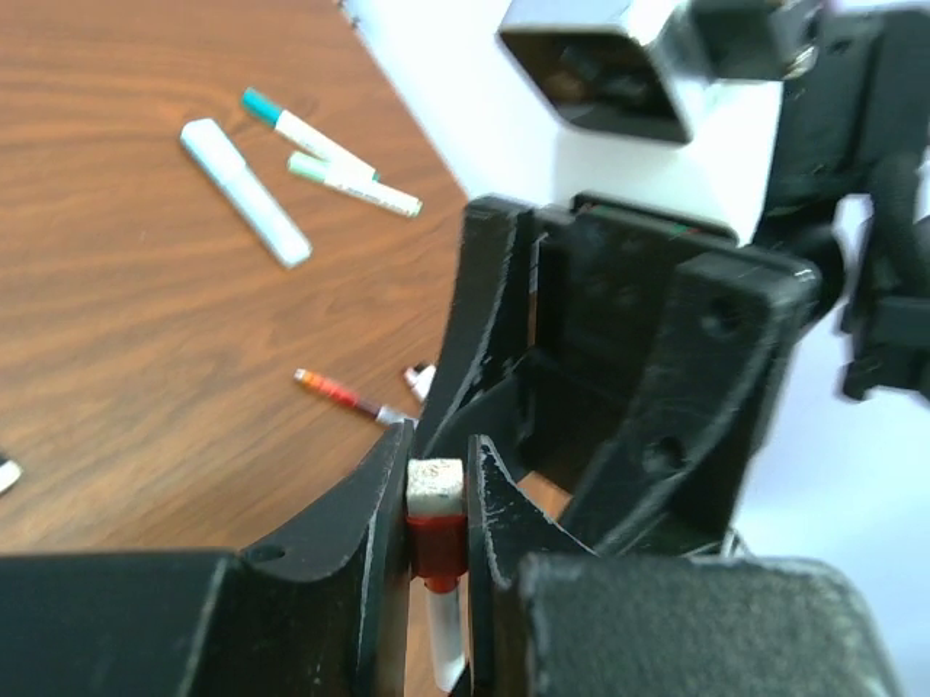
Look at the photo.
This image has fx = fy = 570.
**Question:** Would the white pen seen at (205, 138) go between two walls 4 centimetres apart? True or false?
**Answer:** True

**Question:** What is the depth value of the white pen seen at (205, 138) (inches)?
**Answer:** About 15.2 inches

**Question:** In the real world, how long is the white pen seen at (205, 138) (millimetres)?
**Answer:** About 119 millimetres

